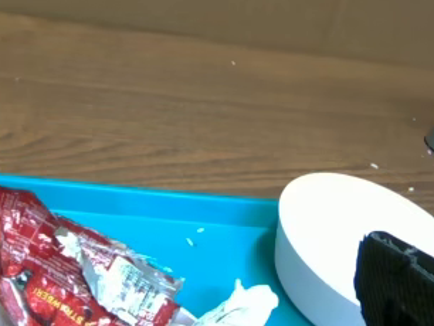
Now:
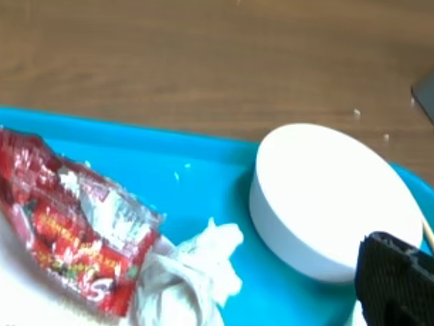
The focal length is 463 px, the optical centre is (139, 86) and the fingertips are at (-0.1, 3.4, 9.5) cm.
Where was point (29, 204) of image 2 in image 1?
[21, 277]
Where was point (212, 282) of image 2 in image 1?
out of view
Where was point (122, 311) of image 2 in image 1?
out of view
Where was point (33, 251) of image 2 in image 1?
out of view
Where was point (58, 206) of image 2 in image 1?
[56, 277]
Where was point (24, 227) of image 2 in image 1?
[16, 305]
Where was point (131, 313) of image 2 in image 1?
out of view
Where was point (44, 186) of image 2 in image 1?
[39, 254]
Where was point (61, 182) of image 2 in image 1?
[59, 246]
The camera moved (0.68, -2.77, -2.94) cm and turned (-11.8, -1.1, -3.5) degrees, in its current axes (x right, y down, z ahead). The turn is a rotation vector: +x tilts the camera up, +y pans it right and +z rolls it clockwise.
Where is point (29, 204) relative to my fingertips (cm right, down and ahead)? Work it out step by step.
In image 1: (21, 277)
Lens distortion: small
With the camera's turn undone = (21, 277) rotated by (11.8, 1.1, 3.5) degrees = (29, 166)
Parallax in y = 166 - 204 = -38 px
Pixels from centre = 166 - 86 = 80 px
Depth = (focal length * move down - pixels from centre * move ahead) / parallax = (463 * (-2.77) - 80 * (-2.94)) / (-38) = (-1282.51 - (-235.2)) / (-38) = -1047.31 / (-38) = 27.6 cm
Right of the camera = (x - centre x) * depth / focal length = (29 - 139) * 27.6 / 463 = -6.6 cm
Down from the camera = (y - centre y) * depth / focal length = (204 - 86) * 27.6 / 463 = 7.0 cm
Offset = (right, down, depth) - fingertips = (-6.6, 7.0, 27.6) - (-0.1, 3.4, 9.5) = (-6.5, 3.6, 18.1) cm
Between the fingers? no
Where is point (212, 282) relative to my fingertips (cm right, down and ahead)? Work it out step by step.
In image 1: out of view, so can't triangulate
Estimated depth: about 24.7 cm
Right of the camera = (x - centre x) * depth / focal length = (212 - 139) * 24.7 / 463 = 3.9 cm
Down from the camera = (y - centre y) * depth / focal length = (282 - 86) * 24.7 / 463 = 10.5 cm
Offset = (right, down, depth) - fingertips = (3.9, 10.5, 24.7) - (-0.1, 3.4, 9.5) = (4.0, 7.1, 15.2) cm
Between the fingers? no
